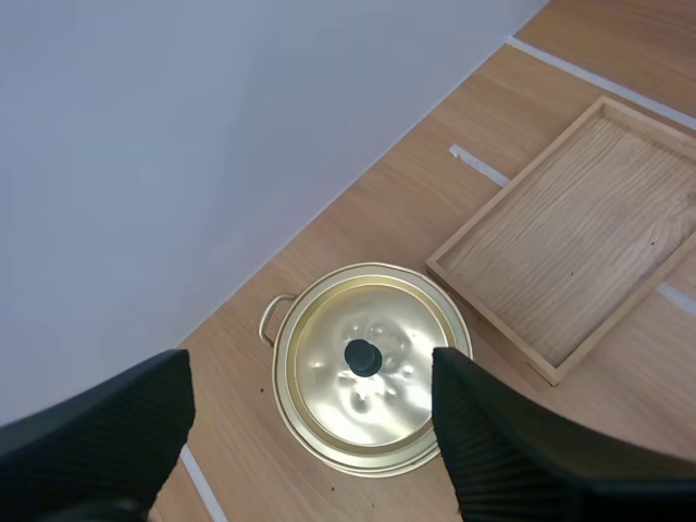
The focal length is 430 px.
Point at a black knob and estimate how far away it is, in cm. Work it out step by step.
Location: (363, 356)
Edge pixels: (363, 339), (363, 376)
Apparent size = 376 - 339 = 37 px
Real size ≈ 2.8 cm
Depth = focal length · real size / apparent size = 430 · 2.8 / 37 = 32.5 cm
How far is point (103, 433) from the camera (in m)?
0.076
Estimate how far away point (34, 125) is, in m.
0.262
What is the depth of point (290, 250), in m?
0.507
